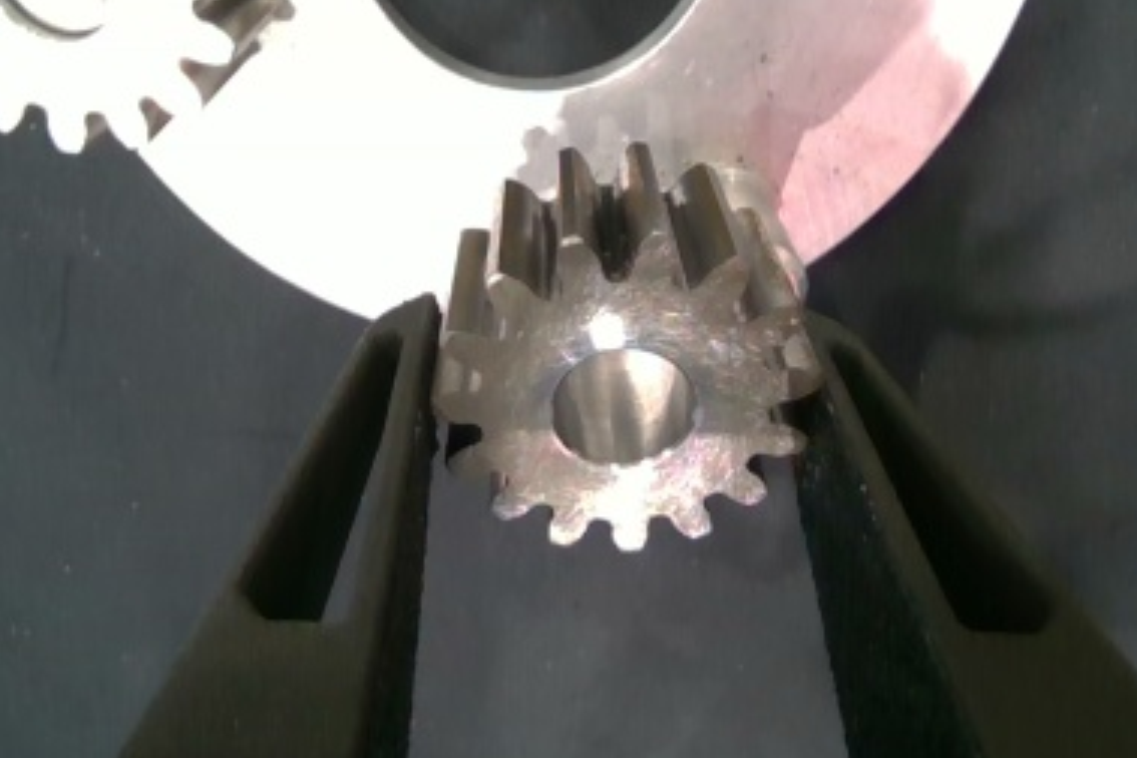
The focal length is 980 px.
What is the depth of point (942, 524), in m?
0.091
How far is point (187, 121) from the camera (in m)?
0.146
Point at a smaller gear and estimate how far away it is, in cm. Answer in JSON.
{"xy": [618, 395], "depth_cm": 11.0}
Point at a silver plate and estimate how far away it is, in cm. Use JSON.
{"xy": [885, 4], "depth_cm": 13.6}
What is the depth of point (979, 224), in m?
0.159
